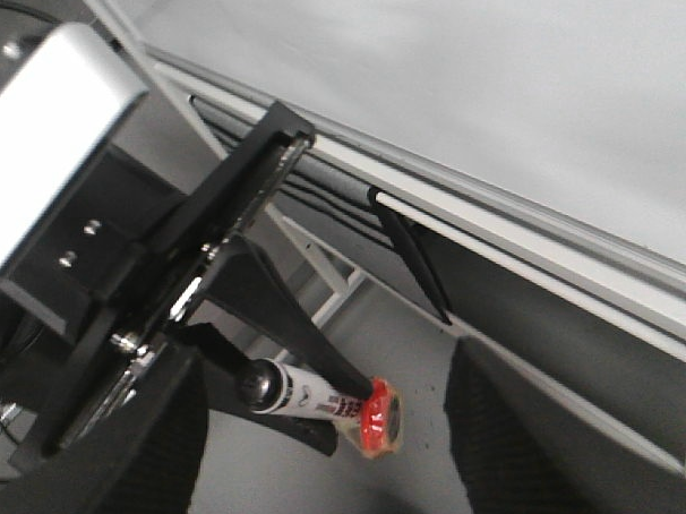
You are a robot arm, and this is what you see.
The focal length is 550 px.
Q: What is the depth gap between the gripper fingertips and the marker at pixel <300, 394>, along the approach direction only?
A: 4.5 cm
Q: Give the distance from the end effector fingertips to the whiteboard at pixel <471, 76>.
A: 20.9 cm
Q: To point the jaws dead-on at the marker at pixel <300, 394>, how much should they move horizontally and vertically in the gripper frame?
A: left: 0.9 cm, down: 3.7 cm
